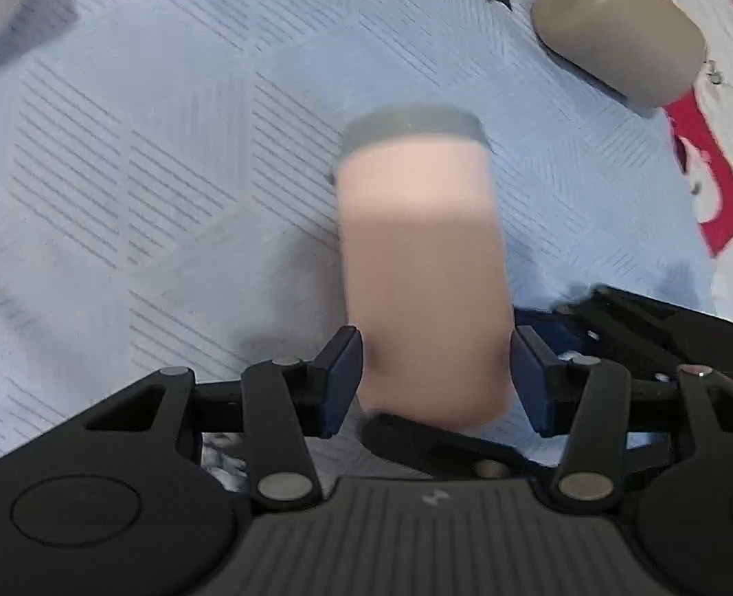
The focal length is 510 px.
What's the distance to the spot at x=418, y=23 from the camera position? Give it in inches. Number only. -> 9.5
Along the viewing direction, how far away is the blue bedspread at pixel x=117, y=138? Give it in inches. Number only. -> 6.8
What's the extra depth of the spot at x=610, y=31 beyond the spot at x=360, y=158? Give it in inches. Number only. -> 2.7
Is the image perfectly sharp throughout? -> No, parts of the image are visibly blurred.
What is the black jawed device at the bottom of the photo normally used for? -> It is normally used for grasping and holding objects.
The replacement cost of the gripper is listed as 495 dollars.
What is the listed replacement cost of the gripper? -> 495 dollars
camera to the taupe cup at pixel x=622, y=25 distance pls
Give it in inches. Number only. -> 9.3
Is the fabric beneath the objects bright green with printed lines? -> No, it is light blue.
